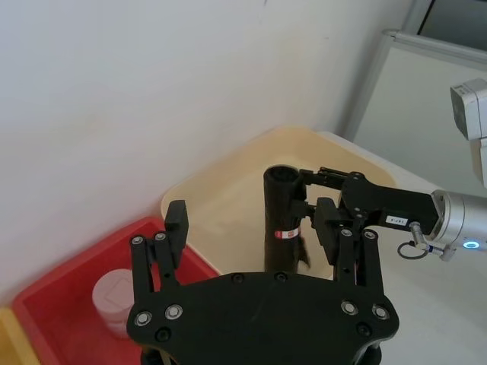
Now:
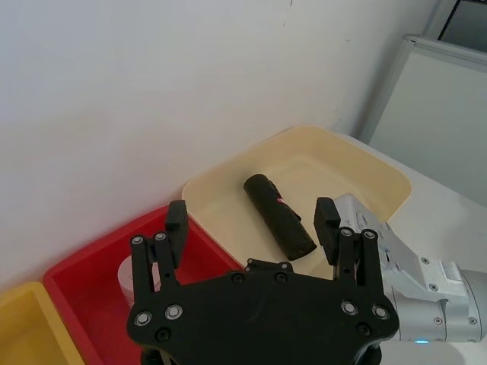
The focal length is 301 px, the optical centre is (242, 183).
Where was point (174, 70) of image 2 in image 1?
[143, 78]
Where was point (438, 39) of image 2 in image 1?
[418, 33]
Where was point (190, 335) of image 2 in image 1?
on the gripper
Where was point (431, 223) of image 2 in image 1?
hidden
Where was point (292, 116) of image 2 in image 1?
[273, 118]
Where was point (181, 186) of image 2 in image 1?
[159, 197]
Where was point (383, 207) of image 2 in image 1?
hidden
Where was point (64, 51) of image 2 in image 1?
[14, 64]
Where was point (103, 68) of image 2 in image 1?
[62, 80]
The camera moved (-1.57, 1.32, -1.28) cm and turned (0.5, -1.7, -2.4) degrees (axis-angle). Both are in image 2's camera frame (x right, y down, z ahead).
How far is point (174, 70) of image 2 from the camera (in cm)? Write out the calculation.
Same point in image 1: (143, 78)
Lens distortion: small
With the camera's turn undone = (143, 78) rotated by (-0.5, 1.7, 2.4) degrees = (157, 78)
Shift in x = 157 - 174 = -17 px
Pixels from centre = 157 - 242 = -85 px
Depth = (focal length × move right - pixels from centre × move ahead) / shift = (301 × (-1.57) - (-85) × (-1.28)) / (-17) = (-472.57 - 108.8) / (-17) = -581.37 / (-17) = 34.2 cm
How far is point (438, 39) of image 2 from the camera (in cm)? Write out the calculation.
Same point in image 1: (418, 33)
Lens distortion: small
With the camera's turn undone = (418, 33) rotated by (-0.5, 1.7, 2.4) degrees = (436, 41)
Shift in x = 436 - 438 = -2 px, too small to triangulate
Depth ≈ 82.0 cm
